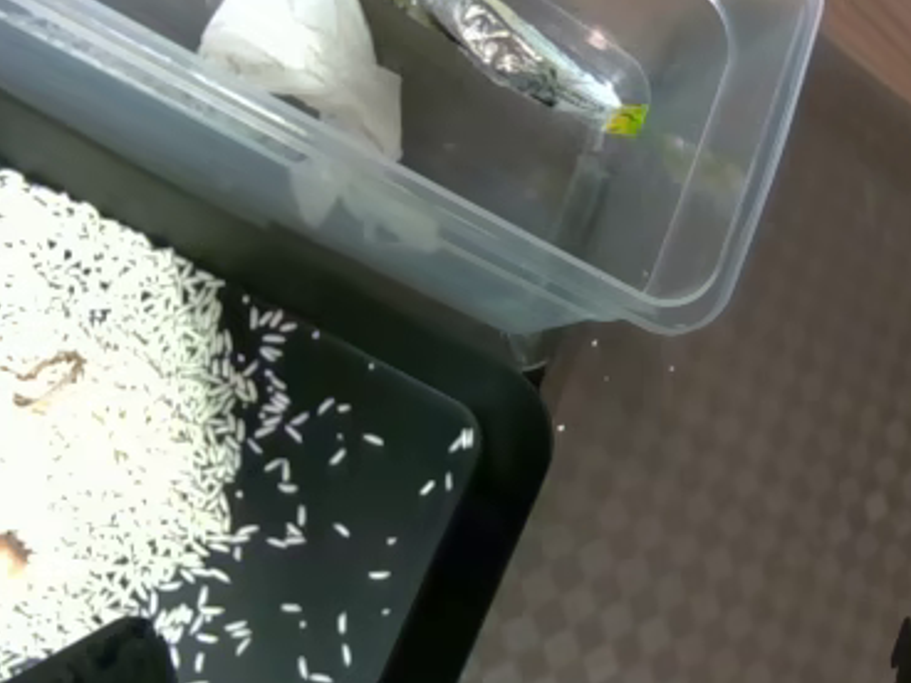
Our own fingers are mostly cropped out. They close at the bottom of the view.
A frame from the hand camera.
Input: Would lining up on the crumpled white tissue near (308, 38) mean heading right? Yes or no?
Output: No
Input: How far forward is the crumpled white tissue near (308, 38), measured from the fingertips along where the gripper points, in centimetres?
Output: 19.9 centimetres.
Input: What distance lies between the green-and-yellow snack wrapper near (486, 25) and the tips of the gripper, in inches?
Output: Roughly 8.6 inches.
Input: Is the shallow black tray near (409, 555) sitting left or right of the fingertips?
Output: Confirmed: left.
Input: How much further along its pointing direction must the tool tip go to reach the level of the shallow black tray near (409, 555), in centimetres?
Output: 15.0 centimetres ahead.
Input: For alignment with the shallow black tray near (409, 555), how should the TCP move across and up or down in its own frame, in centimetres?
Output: The sideways and vertical offset from the gripper's axis to the shallow black tray near (409, 555) is 4.0 centimetres left and 10.5 centimetres down.
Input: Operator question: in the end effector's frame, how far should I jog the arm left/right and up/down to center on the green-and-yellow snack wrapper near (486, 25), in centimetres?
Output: The gripper should go 1.3 centimetres left and 5.9 centimetres up.
